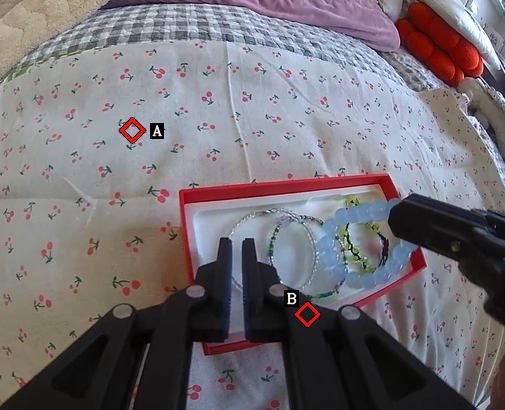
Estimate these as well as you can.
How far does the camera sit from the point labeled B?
6.8 centimetres
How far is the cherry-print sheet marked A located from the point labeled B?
20.6 centimetres
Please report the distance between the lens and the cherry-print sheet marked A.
19.0 centimetres
